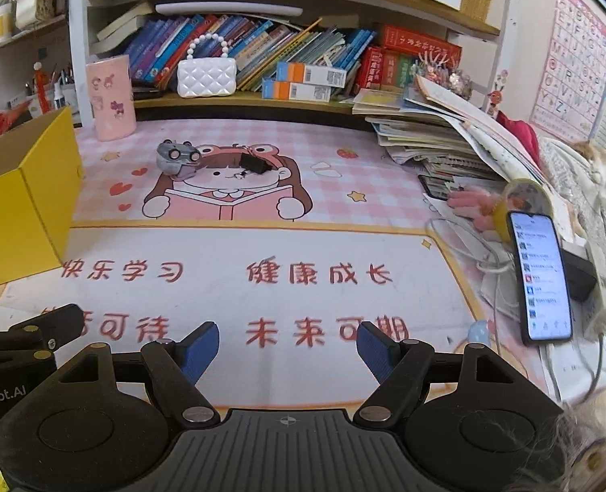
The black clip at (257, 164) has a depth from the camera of 39.4 centimetres.
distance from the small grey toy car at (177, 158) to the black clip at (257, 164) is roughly 10.9 centimetres
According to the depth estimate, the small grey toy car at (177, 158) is 34.2 centimetres from the camera.
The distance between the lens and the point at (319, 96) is 58.6 centimetres.
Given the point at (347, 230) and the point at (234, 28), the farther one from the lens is the point at (234, 28).
